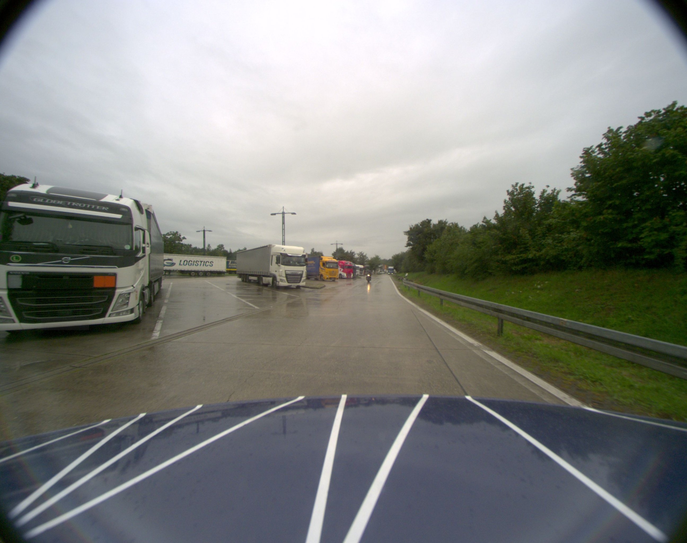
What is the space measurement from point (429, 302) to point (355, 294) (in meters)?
6.80

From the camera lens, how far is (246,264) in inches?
1165

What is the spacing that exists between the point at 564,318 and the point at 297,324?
7705mm

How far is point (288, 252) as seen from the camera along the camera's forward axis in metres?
20.6

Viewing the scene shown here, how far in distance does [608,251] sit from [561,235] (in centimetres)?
275

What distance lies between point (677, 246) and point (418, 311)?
646cm

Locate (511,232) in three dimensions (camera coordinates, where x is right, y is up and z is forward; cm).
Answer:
(744, 186, 1079)

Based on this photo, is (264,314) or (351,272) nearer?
(264,314)

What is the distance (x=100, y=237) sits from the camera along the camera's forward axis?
625 centimetres

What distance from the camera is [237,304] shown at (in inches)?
485

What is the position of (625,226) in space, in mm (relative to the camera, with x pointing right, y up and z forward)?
(7754, 1306, 6654)

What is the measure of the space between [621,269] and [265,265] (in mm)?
22812

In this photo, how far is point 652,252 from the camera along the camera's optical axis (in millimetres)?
6052

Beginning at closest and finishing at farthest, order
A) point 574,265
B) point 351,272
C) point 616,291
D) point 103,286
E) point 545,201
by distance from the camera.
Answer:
point 103,286 < point 616,291 < point 574,265 < point 545,201 < point 351,272

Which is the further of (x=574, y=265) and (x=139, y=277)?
(x=574, y=265)

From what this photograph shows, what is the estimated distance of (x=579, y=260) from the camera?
876 cm

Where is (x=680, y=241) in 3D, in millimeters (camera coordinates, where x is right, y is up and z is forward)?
(8122, 796, 5840)

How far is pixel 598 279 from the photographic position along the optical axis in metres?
7.56

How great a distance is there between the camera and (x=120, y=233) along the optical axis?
6.49 m

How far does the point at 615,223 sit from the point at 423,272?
32.9 meters

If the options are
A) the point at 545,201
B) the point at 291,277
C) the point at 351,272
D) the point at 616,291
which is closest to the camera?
the point at 616,291

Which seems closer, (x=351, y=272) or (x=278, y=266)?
(x=278, y=266)

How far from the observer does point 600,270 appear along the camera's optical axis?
7907 millimetres
